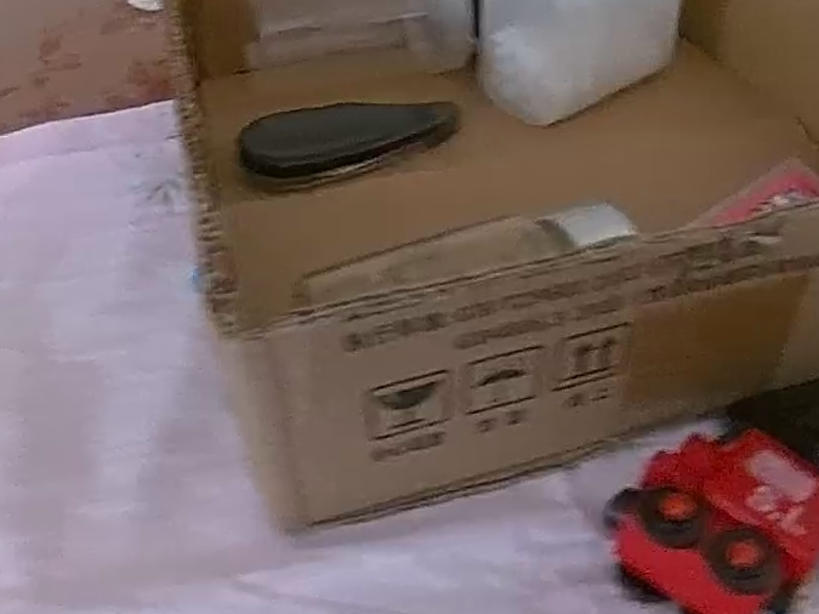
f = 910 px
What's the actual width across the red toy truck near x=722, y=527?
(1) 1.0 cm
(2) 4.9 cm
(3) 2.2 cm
(2) 4.9 cm

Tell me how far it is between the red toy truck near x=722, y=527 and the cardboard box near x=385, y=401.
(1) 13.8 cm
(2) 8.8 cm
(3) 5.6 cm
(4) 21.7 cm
(2) 8.8 cm

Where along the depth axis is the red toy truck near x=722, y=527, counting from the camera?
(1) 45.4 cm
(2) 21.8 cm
(2) 21.8 cm

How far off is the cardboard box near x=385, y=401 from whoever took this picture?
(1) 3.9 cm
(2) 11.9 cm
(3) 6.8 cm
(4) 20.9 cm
(4) 20.9 cm

